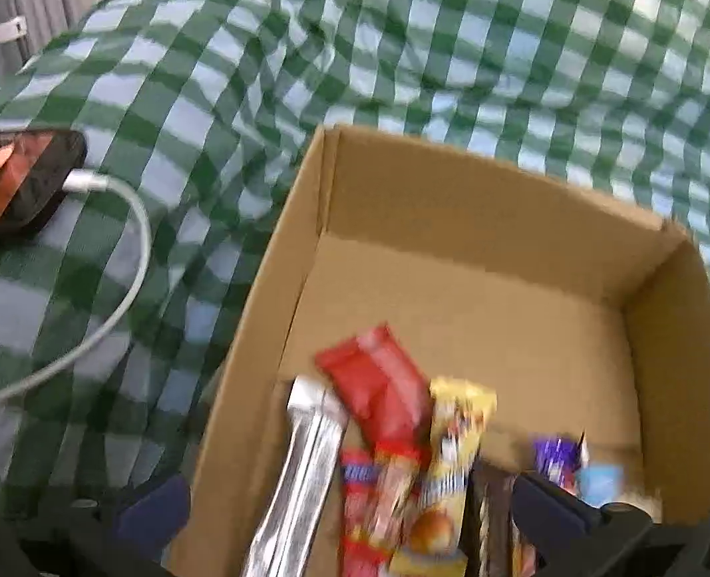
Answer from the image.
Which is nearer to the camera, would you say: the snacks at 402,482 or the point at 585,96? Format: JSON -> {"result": "snacks at 402,482"}
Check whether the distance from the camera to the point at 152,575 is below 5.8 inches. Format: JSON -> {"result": true}
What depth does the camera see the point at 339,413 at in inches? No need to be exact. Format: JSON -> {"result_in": 11}
